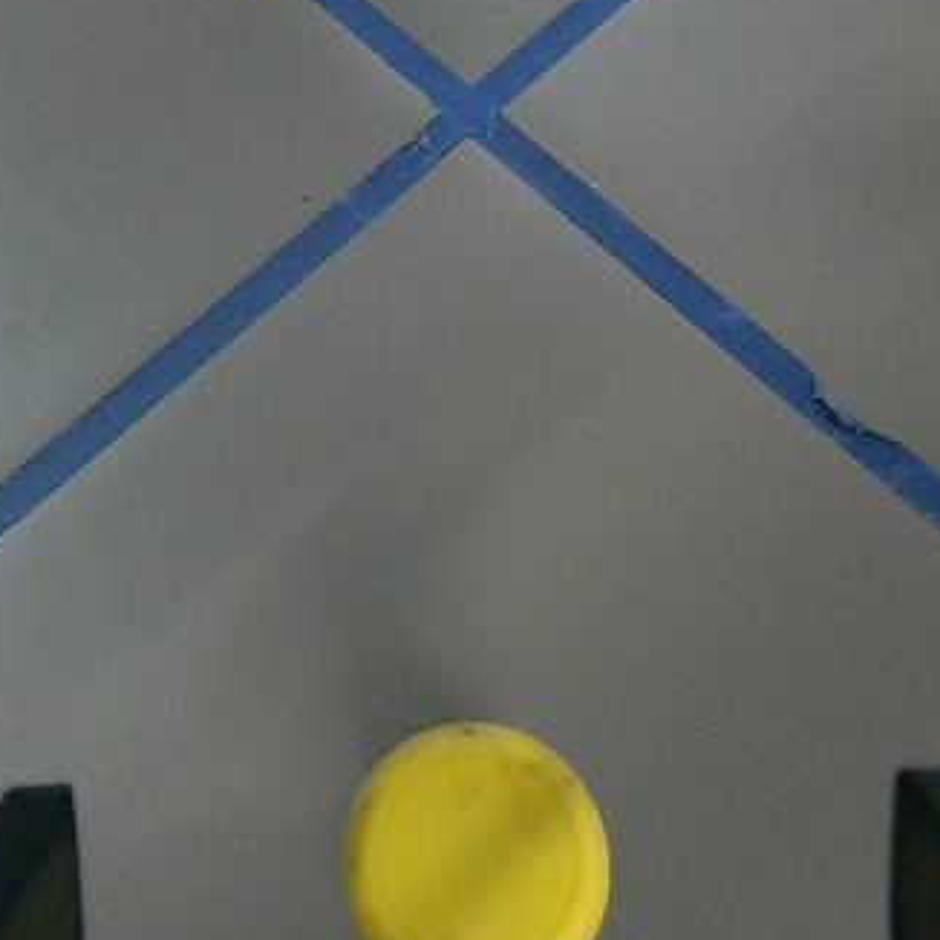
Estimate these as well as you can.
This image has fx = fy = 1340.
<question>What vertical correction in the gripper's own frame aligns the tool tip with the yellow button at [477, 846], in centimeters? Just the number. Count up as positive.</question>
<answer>-2</answer>
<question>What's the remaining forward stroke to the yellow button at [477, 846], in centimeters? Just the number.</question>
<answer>3</answer>
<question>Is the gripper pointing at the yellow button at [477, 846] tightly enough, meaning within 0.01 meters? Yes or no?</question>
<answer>No</answer>
